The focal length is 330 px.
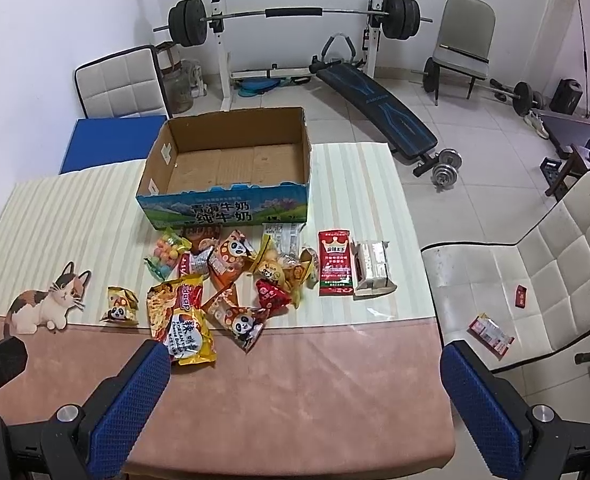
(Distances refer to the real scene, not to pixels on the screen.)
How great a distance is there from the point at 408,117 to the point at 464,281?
1199mm

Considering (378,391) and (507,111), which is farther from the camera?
(507,111)

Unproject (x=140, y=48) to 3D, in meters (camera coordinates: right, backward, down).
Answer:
(-0.600, -1.011, -0.737)

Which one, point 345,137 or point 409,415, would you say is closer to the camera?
point 409,415

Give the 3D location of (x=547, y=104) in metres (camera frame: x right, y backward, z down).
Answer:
(2.282, -2.144, -1.262)

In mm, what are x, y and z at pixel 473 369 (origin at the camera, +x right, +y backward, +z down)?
(60, -92, 43)

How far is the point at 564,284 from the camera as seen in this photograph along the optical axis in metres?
0.708

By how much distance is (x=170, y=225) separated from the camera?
2.107 feet

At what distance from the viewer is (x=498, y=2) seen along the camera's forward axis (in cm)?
152.9

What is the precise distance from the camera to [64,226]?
0.675 meters

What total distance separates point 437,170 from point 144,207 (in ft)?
4.783

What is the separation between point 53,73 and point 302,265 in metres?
1.216

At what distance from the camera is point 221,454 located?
440 millimetres

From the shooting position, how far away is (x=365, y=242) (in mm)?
616

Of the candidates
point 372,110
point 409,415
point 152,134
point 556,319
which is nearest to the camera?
point 409,415

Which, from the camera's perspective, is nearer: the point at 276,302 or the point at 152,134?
the point at 276,302

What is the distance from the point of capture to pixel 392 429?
0.454 m

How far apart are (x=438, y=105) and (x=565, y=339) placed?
187.1 centimetres

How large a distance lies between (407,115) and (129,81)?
1454 millimetres

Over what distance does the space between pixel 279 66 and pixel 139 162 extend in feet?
5.591

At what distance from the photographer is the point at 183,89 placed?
200.3cm

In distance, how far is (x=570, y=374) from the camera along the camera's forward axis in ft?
3.381

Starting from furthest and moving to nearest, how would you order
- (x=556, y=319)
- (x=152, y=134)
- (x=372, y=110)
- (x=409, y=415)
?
1. (x=372, y=110)
2. (x=152, y=134)
3. (x=556, y=319)
4. (x=409, y=415)
